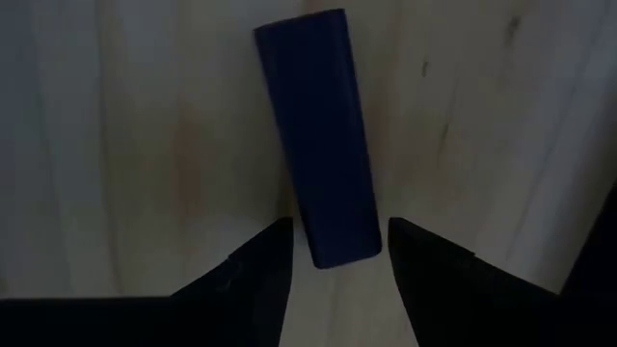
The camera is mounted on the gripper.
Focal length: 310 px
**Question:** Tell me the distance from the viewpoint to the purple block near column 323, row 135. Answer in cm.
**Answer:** I'd say 9.1cm.

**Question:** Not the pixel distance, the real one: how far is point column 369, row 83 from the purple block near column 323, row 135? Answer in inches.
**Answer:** Close to 1.0in.

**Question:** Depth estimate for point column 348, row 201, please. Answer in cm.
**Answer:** About 9.8cm.

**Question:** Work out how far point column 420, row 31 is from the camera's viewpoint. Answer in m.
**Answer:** About 0.097m from the camera.

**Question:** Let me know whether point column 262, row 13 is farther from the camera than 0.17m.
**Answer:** No

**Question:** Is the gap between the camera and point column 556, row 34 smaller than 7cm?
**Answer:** No

